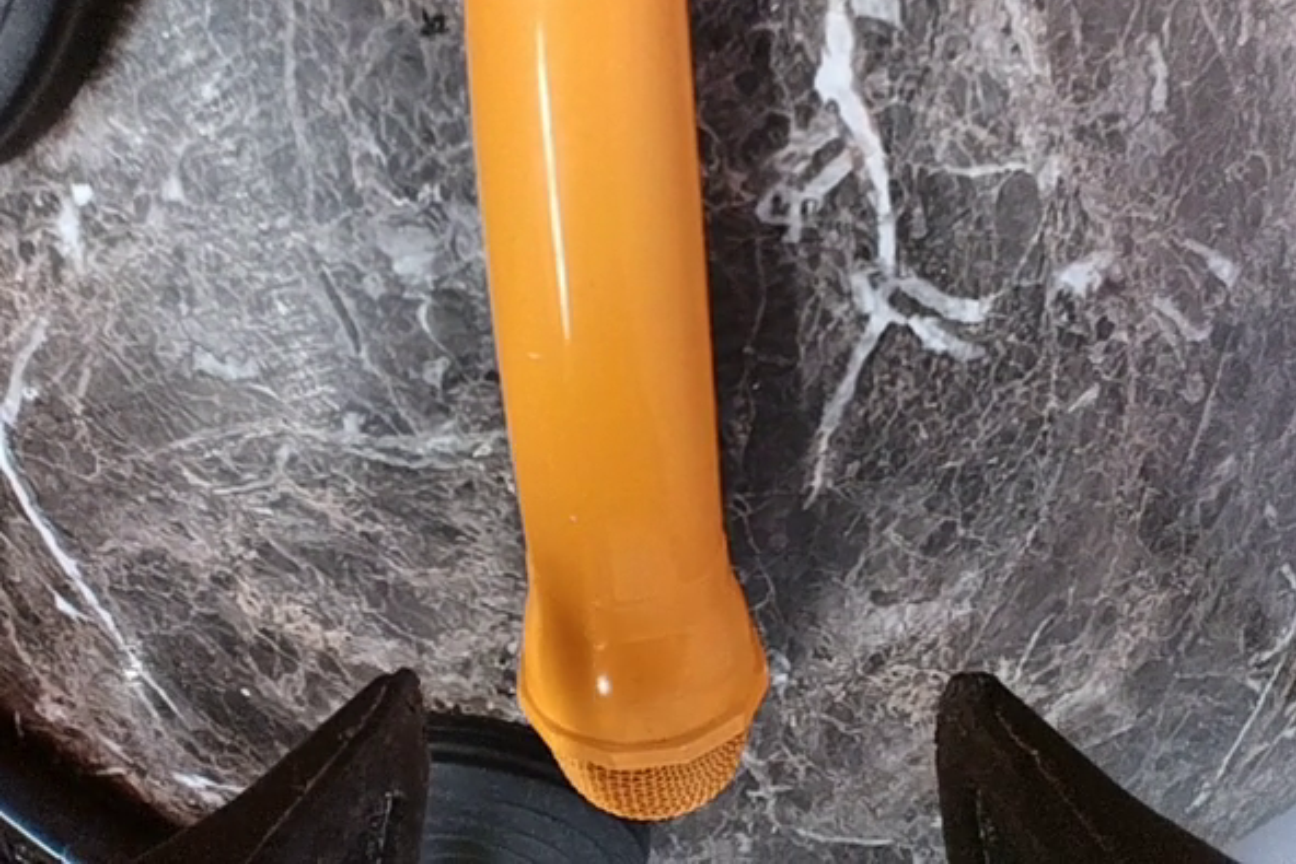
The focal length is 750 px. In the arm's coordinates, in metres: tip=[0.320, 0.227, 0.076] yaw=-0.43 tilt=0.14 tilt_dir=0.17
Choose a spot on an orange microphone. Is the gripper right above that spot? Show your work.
Orange microphone: pixel (644, 676)
Where the gripper would land: (664, 599)
Error right in the picture ~ -0.004 m
Error up in the picture ~ -0.014 m
Picture right, in the arm's axes = (cos(yaw), sin(yaw)) = (cos(-0.43), sin(-0.43)) = (0.909, -0.417)
Picture up, in the arm's axes = (-sin(yaw), cos(yaw)) = (0.417, 0.909)
Move = error right * picture right + error up * picture up = -0.004 * (0.909, -0.417) + (-0.014) * (0.417, 0.909) = (-0.009, -0.011) m
Target = tip + move = (0.320, 0.227) + (-0.009, -0.011) = (0.311, 0.216) m
Length of the move = sqrt((-0.009)**2 + (-0.011)**2) = 0.014 m
Lined up (within 0.02 m)? 0.014 < 0.02, so yes
